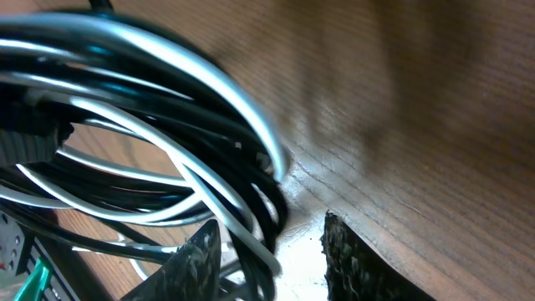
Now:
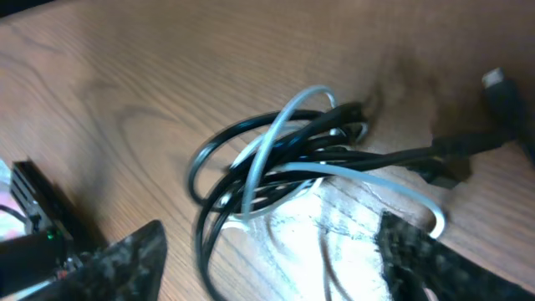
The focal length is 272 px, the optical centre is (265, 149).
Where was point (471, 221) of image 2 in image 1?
[378, 194]
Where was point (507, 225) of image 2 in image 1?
[408, 199]
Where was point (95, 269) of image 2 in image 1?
on the gripper
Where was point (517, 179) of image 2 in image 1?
[422, 157]
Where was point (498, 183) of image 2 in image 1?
[406, 160]
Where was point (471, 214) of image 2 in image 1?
[379, 188]
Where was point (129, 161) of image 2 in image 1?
hidden
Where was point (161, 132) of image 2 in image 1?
hidden
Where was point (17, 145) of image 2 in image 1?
out of view
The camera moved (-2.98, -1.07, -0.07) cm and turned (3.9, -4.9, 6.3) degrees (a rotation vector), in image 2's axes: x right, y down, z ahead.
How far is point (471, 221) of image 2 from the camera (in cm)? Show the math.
Match in image 1: (378, 194)
Lens distortion: small
With the camera's turn undone = (378, 194) rotated by (-3.9, 4.9, -6.3) degrees = (414, 201)
Parallax in x = 414 − 471 = -57 px
Pixels from centre = 414 − 265 = 149 px
Depth = (focal length × move right − pixels from centre × move ahead) / parallax = (272 × (-2.98) − 149 × (-0.07)) / (-57) = (-810.56 − (-10.43)) / (-57) = -800.13 / (-57) = 14.0 cm
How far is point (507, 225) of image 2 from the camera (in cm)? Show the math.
Match in image 1: (408, 199)
Lens distortion: small
With the camera's turn undone = (408, 199) rotated by (-3.9, 4.9, -6.3) degrees = (447, 203)
Parallax in x = 447 − 507 = -60 px
Pixels from centre = 447 − 265 = 182 px
Depth = (focal length × move right − pixels from centre × move ahead) / parallax = (272 × (-2.98) − 182 × (-0.07)) / (-60) = (-810.56 − (-12.74)) / (-60) = -797.82 / (-60) = 13.3 cm
